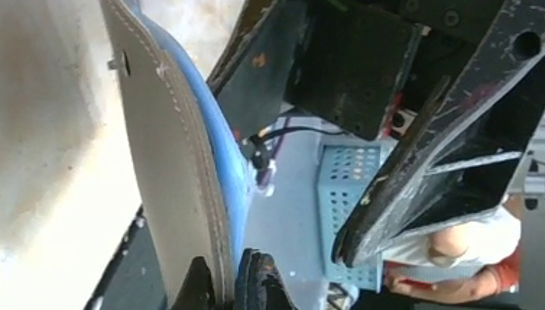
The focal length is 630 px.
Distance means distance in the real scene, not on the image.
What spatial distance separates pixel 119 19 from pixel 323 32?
112 millimetres

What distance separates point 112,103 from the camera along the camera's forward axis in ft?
0.952

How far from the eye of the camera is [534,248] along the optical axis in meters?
1.129

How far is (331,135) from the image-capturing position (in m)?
0.886

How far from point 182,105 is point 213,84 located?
7.4 centimetres

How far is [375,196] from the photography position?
0.585 feet

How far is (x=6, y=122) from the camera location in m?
0.213

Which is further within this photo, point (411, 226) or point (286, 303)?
point (411, 226)

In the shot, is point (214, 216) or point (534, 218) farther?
point (534, 218)

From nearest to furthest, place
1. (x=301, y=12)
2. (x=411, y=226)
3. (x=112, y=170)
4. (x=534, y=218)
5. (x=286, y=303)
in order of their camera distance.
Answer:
(x=286, y=303), (x=411, y=226), (x=301, y=12), (x=112, y=170), (x=534, y=218)

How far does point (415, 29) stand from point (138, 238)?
172 mm

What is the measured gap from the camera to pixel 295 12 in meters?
0.230

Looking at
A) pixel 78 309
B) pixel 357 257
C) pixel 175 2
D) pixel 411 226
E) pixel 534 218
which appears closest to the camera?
pixel 357 257

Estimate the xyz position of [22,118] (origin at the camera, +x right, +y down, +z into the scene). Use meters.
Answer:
(-0.091, -0.013, 0.222)

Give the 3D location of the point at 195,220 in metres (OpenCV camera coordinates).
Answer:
(-0.016, 0.014, 0.129)

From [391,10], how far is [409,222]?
0.086 m

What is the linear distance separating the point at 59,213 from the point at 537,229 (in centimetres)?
104.0

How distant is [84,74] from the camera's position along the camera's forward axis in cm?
26.3

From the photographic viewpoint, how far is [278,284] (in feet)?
0.412

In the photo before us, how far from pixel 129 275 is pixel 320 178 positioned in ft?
1.888

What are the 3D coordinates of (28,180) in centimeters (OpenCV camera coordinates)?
(-9.0, 0.9, 22.5)

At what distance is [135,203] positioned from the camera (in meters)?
0.317

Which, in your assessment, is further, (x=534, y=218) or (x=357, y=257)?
(x=534, y=218)
